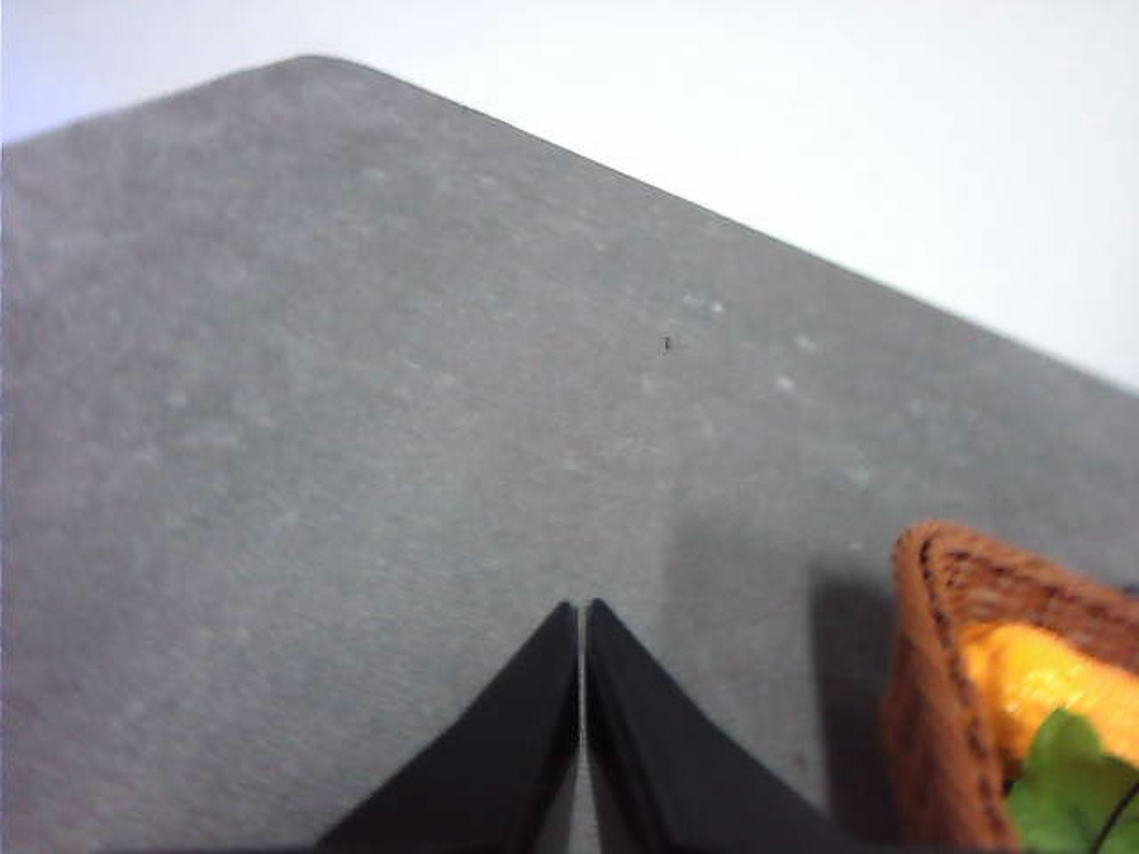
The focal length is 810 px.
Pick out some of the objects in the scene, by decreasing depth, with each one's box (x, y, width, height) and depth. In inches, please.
orange vegetable: [963, 623, 176, 147], 10.1 in
brown wicker basket: [881, 521, 258, 328], 8.4 in

